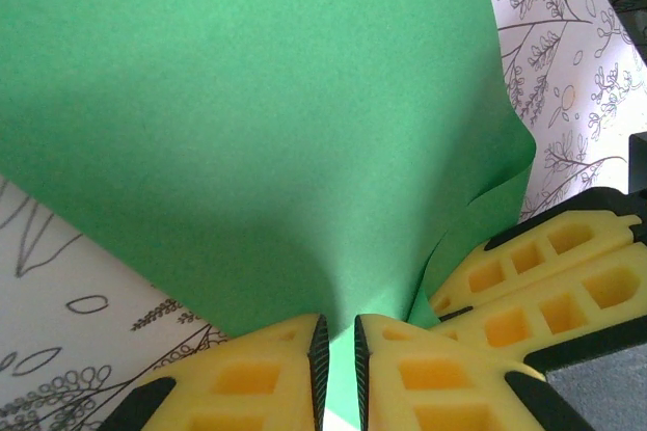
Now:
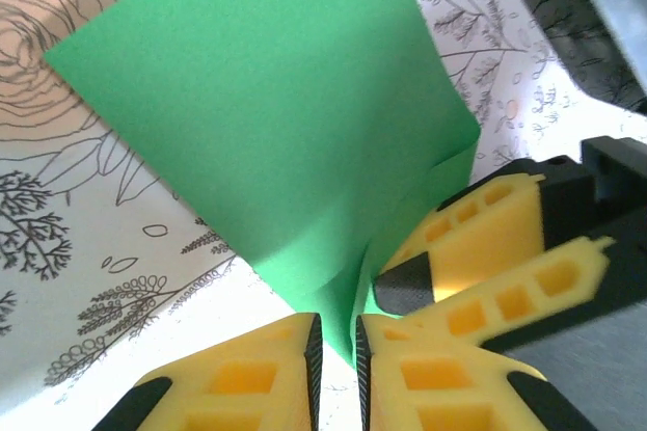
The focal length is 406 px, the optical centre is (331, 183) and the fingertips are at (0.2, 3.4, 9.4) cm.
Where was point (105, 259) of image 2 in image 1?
[5, 357]
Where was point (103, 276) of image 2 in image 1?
[3, 383]
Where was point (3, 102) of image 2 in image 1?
out of view
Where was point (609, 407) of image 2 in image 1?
out of view
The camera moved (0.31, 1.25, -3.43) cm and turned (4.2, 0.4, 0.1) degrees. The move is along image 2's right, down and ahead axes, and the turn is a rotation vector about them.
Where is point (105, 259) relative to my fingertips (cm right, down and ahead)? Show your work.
Same point in image 1: (5, 357)
Lens distortion: small
Corrected for the turn = (5, 357) rotated by (-4.2, -0.4, -0.1) degrees = (-11, 395)
Parallax in y = 395 - 259 = 136 px
Pixels from centre = 395 - 183 = 212 px
Depth = (focal length * move down - pixels from centre * move ahead) / parallax = (406 * 1.25 - 212 * (-3.43)) / 136 = (507.5 - (-727.16)) / 136 = 1234.66 / 136 = 9.1 cm
Right of the camera = (x - centre x) * depth / focal length = (105 - 331) * 9.1 / 406 = -5.1 cm
Down from the camera = (y - centre y) * depth / focal length = (259 - 183) * 9.1 / 406 = 1.7 cm
From the fingertips = (right, down, depth) - fingertips = (-5.1, 1.7, 9.1) - (0.2, 3.4, 9.4) = (-5.3, -1.7, -0.3) cm
Would closing now pinch that exact spot? no
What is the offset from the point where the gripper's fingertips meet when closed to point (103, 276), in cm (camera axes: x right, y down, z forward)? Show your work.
Same point in image 1: (3, 383)
Lens distortion: small
Corrected for the turn = (3, 383) rotated by (-4.2, -0.4, -0.1) degrees = (-15, 423)
Parallax in y = 423 - 276 = 147 px
Pixels from centre = 423 - 183 = 240 px
Depth = (focal length * move down - pixels from centre * move ahead) / parallax = (406 * 1.25 - 240 * (-3.43)) / 147 = (507.5 - (-823.2)) / 147 = 1330.7 / 147 = 9.1 cm
Right of the camera = (x - centre x) * depth / focal length = (103 - 331) * 9.1 / 406 = -5.1 cm
Down from the camera = (y - centre y) * depth / focal length = (276 - 183) * 9.1 / 406 = 2.1 cm
From the fingertips = (right, down, depth) - fingertips = (-5.1, 2.1, 9.1) - (0.2, 3.4, 9.4) = (-5.3, -1.3, -0.3) cm
Would closing now pinch that exact spot? no
